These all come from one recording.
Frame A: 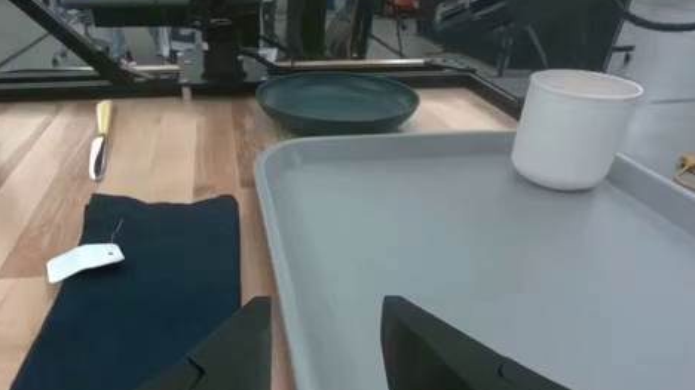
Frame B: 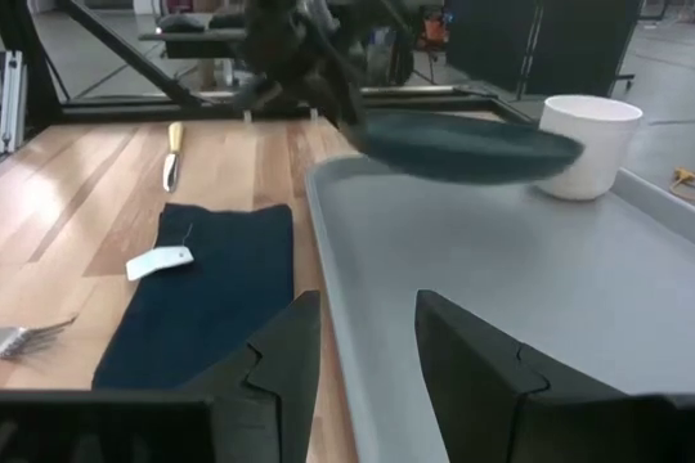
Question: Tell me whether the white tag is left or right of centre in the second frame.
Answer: left

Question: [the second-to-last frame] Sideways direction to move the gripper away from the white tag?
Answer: right

